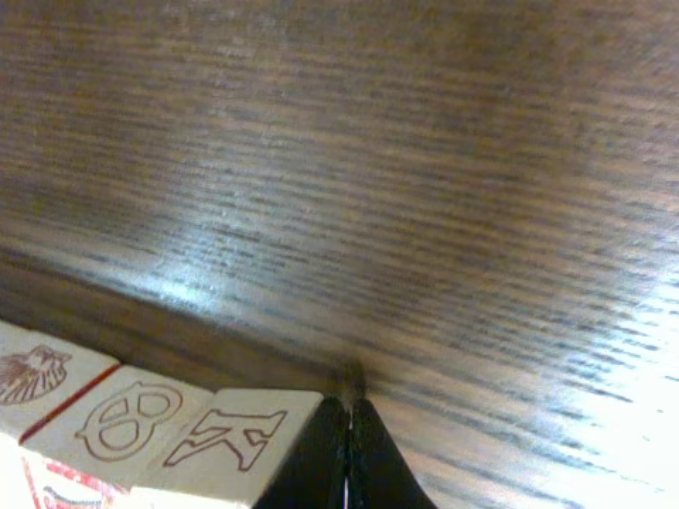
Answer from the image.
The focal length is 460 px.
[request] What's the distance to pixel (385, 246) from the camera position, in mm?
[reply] 83 mm
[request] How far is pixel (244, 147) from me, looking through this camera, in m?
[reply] 0.086 m
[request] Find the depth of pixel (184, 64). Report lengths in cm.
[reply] 8.4 cm
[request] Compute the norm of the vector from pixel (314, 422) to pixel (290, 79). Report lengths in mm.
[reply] 59 mm
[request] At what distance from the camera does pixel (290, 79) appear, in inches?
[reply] 3.1 in
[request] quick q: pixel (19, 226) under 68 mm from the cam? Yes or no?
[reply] no
